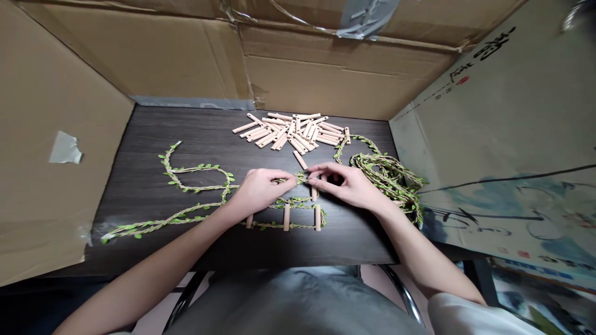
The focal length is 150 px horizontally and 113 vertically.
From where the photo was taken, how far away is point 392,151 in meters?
0.363

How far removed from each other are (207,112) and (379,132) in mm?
425

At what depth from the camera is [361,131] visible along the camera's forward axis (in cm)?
37.6

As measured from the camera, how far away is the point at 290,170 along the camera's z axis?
322mm

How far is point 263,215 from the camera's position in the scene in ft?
0.917

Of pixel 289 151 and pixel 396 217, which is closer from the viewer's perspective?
pixel 396 217

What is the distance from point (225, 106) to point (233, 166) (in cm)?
19.6

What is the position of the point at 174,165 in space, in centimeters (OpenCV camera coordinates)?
(-24.6, -0.7, 29.7)

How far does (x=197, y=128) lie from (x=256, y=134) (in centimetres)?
13.2

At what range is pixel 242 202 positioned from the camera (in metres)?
0.212

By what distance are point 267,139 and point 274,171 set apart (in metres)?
0.125

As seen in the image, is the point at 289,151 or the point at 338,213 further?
the point at 289,151

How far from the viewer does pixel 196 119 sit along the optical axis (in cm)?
33.8

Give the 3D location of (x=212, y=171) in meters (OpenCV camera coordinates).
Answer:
(-0.169, 0.009, 0.298)

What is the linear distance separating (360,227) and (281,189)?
0.629 ft

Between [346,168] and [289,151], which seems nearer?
[346,168]

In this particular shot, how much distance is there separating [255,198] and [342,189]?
0.453ft

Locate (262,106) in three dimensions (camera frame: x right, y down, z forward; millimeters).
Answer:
(-83, -195, 353)

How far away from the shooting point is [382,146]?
1.199 feet

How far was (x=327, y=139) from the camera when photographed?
347mm

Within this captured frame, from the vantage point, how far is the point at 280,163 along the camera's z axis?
0.322 metres
